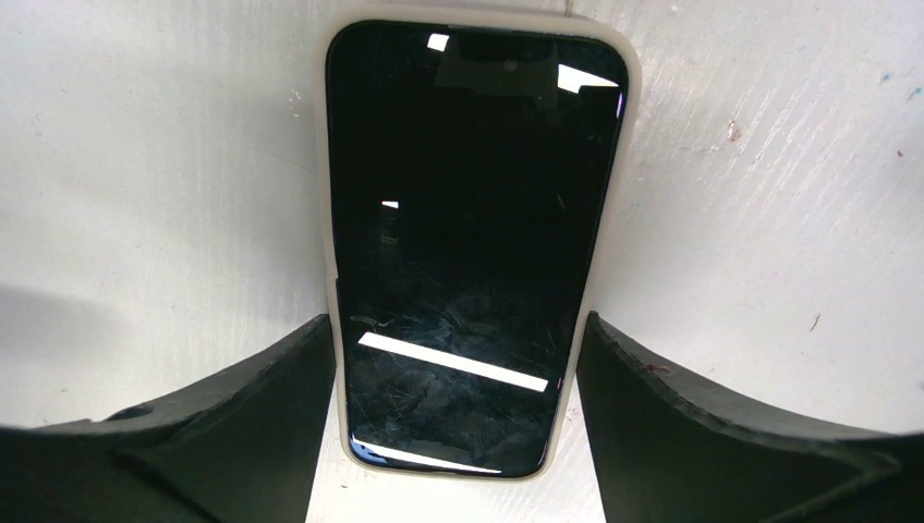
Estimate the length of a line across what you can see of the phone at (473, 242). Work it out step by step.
True size ~ 7.2 cm
Edges: (325, 234), (594, 250)
Apparent size = sqrt((594 - 325)**2 + (250 - 234)**2) = 269 px
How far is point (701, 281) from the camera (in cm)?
14.3
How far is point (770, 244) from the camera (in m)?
0.137
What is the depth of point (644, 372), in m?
0.095
